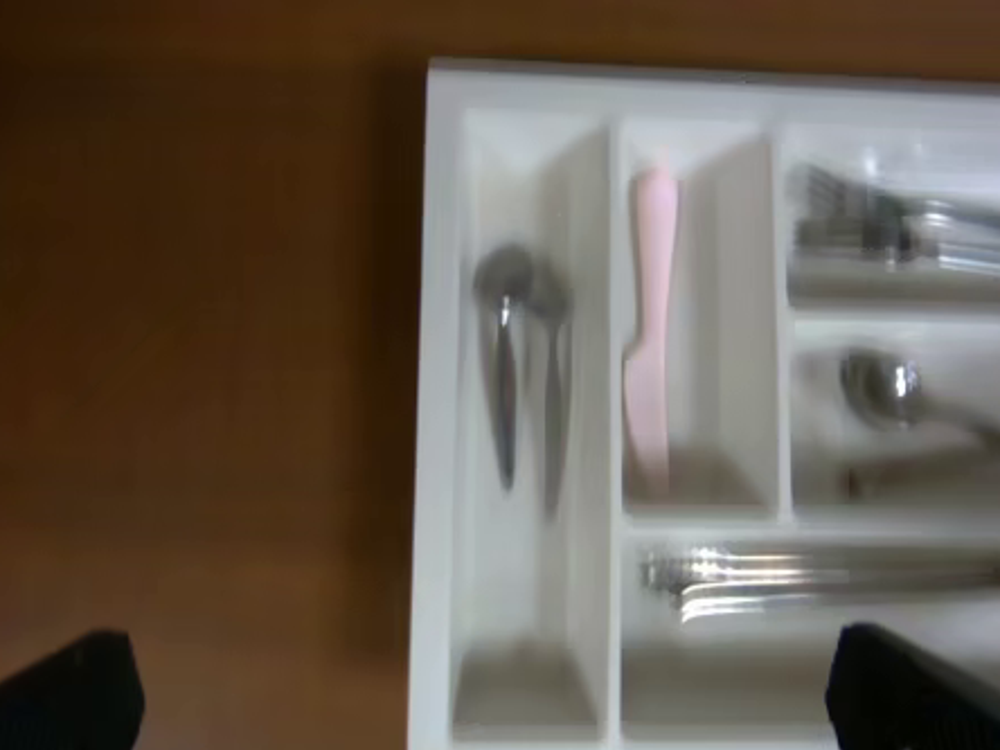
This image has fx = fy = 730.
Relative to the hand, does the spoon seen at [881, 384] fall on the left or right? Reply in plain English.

Right, that's it.

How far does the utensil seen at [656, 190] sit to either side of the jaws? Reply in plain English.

Should be 3.6 in right.

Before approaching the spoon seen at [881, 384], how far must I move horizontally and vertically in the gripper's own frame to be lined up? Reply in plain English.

You'd move 8.2 in right and 3.4 in down.

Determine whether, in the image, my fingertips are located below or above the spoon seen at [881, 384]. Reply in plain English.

The fingertips appear below the spoon seen at [881, 384] in the image.

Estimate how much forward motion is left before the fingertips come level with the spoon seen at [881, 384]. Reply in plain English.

11.2 in more.

